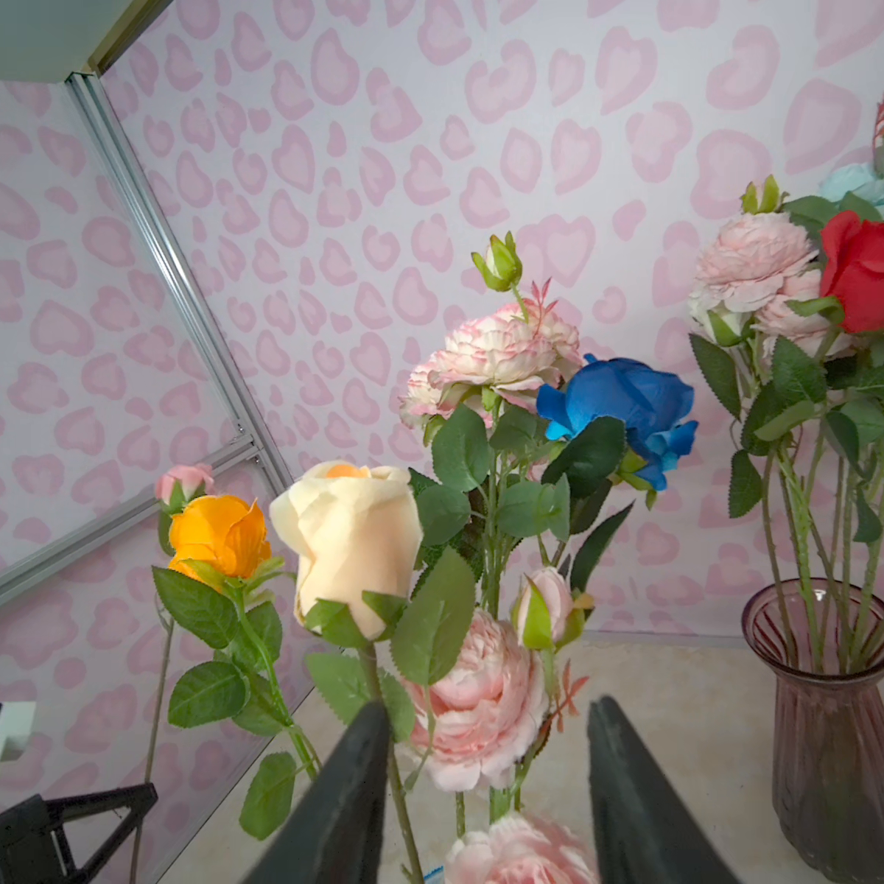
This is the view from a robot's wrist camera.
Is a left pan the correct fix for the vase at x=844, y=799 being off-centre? no
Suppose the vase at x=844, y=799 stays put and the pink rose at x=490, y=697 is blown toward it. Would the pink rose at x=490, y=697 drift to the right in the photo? yes
